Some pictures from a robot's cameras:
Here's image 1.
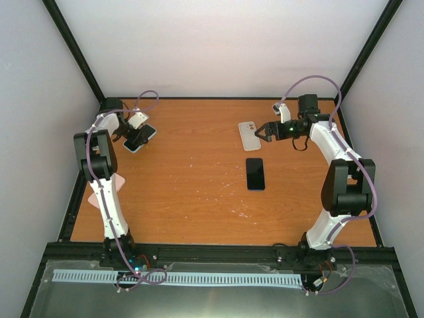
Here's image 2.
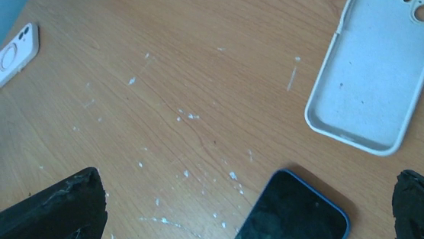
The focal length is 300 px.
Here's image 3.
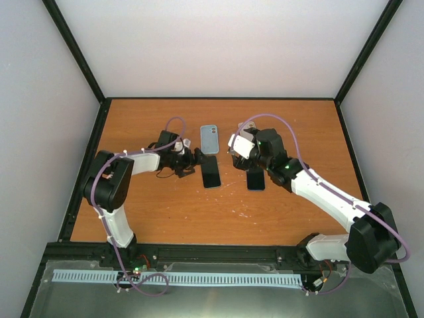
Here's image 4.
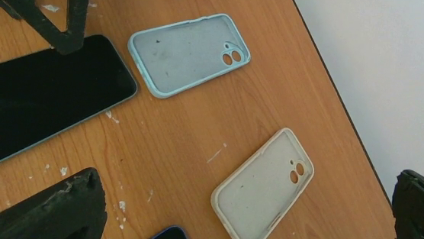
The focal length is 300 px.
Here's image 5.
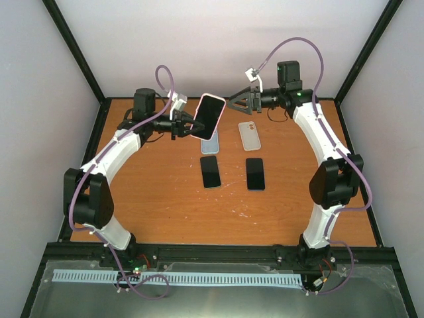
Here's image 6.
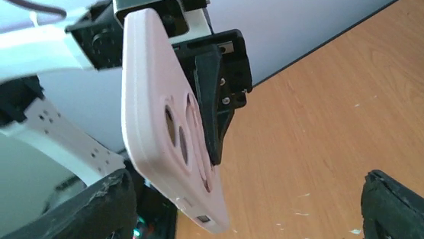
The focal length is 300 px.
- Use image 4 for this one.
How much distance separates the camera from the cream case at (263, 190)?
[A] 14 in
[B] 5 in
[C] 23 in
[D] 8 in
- [A]
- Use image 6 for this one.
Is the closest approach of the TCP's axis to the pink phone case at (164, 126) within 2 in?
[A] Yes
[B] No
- [A]
